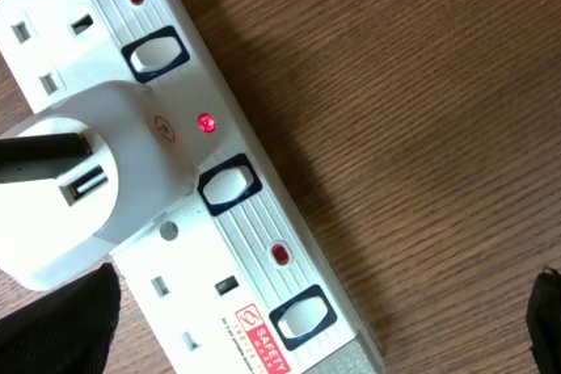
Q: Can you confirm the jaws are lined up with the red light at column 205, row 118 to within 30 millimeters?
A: Nope
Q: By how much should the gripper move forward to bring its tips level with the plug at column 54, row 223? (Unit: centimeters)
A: Approx. 2.8 centimeters
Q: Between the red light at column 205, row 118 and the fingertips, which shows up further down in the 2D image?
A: The fingertips
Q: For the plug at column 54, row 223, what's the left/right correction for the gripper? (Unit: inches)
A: Left 3.1 inches
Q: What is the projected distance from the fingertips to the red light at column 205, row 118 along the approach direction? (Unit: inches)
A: Approx. 2.7 inches
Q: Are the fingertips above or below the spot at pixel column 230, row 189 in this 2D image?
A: Below
